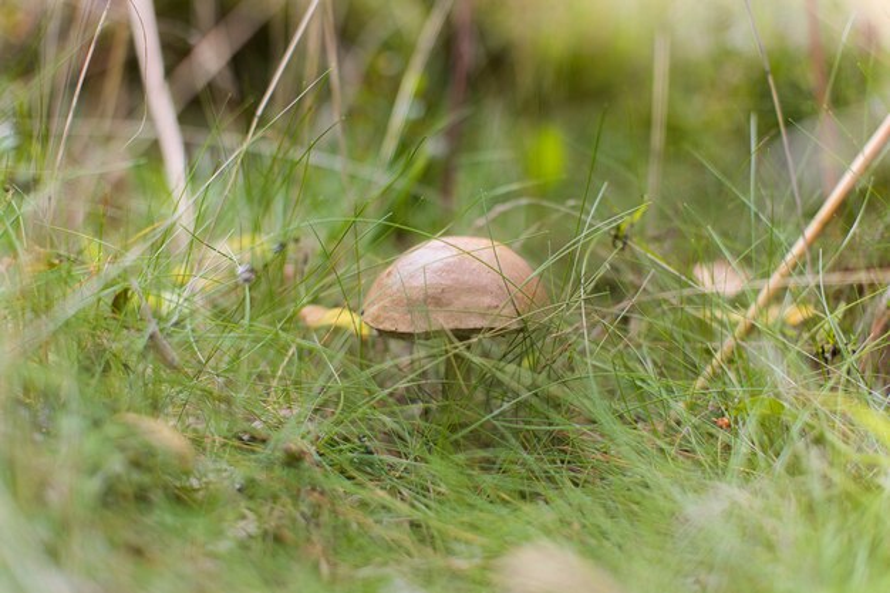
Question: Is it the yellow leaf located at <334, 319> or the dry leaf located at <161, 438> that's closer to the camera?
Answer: the dry leaf

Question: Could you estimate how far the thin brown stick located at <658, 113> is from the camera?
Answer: roughly 822 mm

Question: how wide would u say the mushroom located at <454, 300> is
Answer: roughly 74 mm

